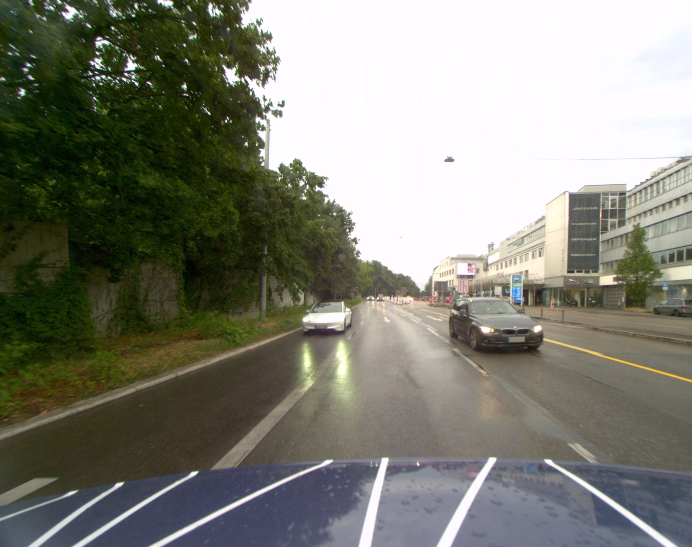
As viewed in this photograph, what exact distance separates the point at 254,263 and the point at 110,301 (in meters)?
7.95

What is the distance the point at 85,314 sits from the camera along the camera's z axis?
8.74 meters

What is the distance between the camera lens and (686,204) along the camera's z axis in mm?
30081

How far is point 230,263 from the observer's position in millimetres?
16045

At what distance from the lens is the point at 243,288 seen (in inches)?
716

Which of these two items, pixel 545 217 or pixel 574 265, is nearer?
pixel 574 265

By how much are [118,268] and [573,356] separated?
43.4 ft

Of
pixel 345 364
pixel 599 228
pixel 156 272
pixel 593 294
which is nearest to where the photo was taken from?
pixel 345 364

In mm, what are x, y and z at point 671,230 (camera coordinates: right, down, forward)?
(37359, -5078, 32385)

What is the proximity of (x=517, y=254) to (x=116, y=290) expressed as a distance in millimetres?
79871

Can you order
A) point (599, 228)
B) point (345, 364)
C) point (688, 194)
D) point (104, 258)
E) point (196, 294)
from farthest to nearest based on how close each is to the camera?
point (599, 228), point (688, 194), point (196, 294), point (104, 258), point (345, 364)

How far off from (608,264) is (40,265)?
205 feet

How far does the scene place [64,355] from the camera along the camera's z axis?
7.94 metres

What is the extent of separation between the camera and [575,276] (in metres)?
47.5

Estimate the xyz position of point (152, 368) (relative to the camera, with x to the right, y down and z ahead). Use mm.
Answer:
(-4360, 2216, 7782)

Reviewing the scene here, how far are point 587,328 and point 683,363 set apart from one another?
816 cm

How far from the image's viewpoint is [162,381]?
6.98m

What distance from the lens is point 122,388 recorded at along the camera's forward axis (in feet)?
21.5

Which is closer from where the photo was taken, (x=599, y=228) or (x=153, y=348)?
(x=153, y=348)

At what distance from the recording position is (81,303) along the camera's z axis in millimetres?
8090

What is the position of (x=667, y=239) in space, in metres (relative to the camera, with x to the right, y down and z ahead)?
(37.05, -3.97, 32.45)

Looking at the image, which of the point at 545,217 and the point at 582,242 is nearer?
the point at 582,242

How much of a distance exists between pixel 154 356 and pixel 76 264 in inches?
154
